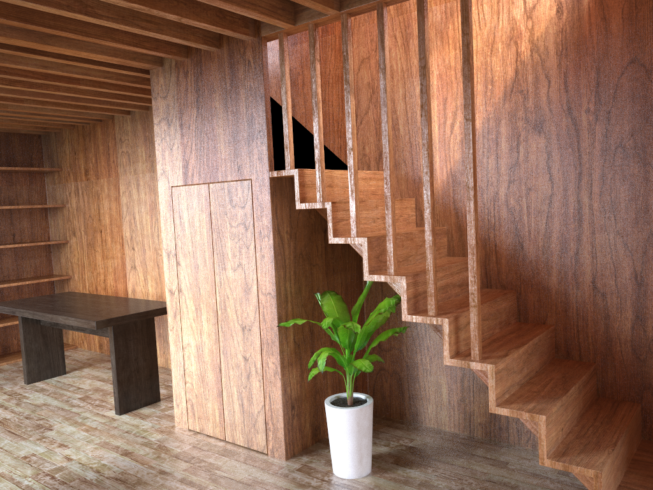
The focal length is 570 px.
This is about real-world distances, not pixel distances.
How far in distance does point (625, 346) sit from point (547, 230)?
0.69 meters

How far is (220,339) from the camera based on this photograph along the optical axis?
337cm

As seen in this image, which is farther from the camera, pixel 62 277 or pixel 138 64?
pixel 62 277

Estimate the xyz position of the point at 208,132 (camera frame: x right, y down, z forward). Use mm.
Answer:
(-739, -670, 3273)

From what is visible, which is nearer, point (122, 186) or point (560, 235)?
point (560, 235)

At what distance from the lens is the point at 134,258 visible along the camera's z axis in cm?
529

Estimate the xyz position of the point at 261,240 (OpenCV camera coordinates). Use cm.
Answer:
(-40, -4, 309)

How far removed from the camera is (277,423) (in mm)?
3142

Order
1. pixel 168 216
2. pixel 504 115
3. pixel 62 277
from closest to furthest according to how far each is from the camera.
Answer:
pixel 504 115 → pixel 168 216 → pixel 62 277

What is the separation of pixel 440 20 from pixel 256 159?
132 cm

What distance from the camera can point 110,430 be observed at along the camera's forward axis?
3.70 meters

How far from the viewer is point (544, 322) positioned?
119 inches

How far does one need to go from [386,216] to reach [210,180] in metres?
1.21

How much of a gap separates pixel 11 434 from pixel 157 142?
7.03ft

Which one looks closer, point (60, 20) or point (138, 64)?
point (60, 20)

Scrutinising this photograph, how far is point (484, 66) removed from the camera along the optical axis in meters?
3.10

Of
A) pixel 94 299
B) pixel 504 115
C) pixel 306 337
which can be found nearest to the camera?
pixel 504 115

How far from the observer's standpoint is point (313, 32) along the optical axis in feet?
9.16

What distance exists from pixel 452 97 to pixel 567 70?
633 mm

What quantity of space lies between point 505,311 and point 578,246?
0.49 metres

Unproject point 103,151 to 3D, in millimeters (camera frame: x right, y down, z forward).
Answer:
(-2233, -930, 5439)

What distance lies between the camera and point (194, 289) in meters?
3.48

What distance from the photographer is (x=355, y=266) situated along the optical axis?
3.65 m
